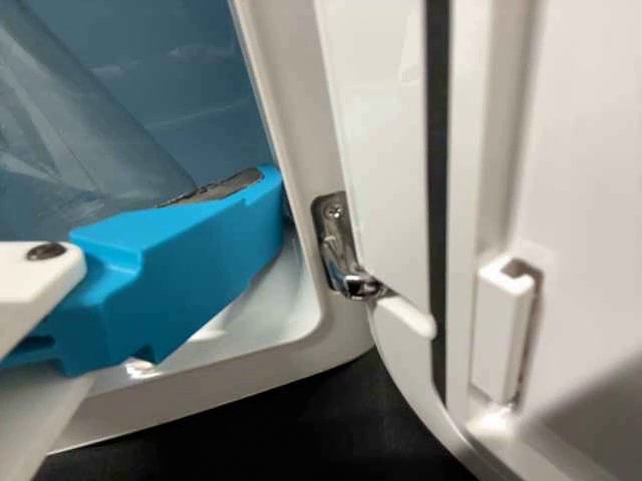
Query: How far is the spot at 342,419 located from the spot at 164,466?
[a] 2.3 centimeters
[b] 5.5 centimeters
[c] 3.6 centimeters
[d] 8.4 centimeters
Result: [b]
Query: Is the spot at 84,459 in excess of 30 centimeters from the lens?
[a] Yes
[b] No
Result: [b]
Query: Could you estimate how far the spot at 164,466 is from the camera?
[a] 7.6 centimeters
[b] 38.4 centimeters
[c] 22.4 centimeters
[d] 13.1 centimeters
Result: [d]
